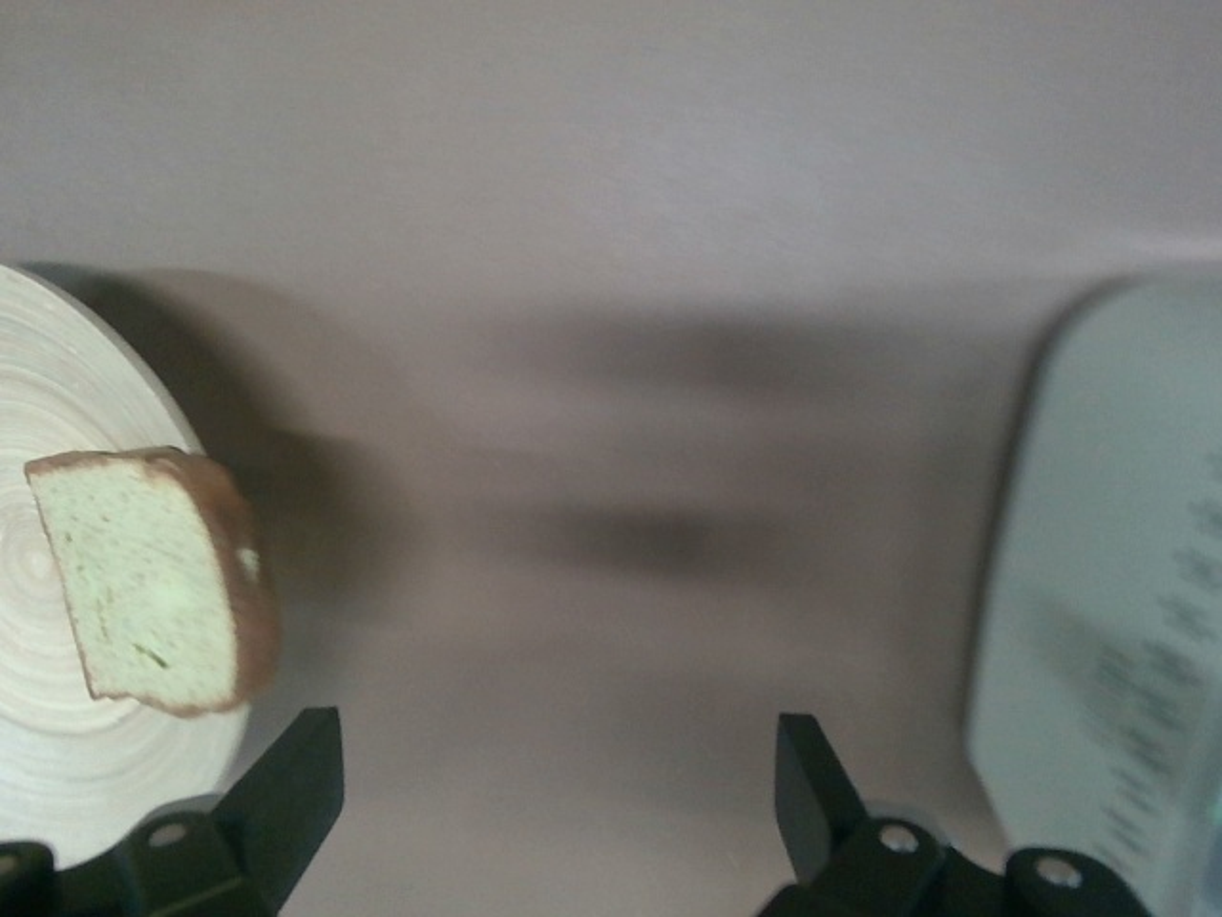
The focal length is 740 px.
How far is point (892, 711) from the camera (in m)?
0.361
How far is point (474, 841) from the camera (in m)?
0.421
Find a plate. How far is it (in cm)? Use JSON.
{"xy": [86, 765], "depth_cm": 42.2}
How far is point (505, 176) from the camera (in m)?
0.325
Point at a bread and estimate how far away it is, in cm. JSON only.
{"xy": [149, 526], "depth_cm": 29.5}
